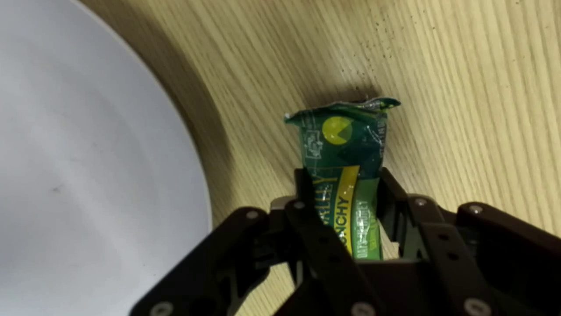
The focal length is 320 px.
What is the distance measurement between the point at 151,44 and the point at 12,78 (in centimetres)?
7.2

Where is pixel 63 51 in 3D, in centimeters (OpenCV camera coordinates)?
(-10.7, -5.0, 15.5)

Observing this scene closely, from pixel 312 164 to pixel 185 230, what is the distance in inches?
3.51

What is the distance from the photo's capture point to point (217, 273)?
94 mm

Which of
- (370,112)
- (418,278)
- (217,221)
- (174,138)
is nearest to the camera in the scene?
(418,278)

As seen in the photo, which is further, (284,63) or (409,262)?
(284,63)

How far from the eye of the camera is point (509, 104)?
17.4cm

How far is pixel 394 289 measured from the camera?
0.083 m

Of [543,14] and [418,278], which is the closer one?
[418,278]

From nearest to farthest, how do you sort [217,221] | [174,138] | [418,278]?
[418,278] → [174,138] → [217,221]

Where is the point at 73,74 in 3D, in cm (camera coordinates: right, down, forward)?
(-10.5, -4.0, 16.1)

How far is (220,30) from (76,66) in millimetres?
74

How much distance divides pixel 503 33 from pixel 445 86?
0.119 feet

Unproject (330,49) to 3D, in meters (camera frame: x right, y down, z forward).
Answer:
(0.024, -0.053, 0.163)

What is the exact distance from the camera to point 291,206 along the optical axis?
4.94 inches

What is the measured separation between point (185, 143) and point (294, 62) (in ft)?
0.229

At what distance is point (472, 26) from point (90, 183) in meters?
0.220

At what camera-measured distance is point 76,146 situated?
174 mm

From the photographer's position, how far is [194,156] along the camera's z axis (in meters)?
0.166

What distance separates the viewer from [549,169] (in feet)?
0.616

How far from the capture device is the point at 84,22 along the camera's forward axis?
146 millimetres

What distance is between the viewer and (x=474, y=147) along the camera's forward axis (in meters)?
0.182

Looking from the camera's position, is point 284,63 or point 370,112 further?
point 284,63
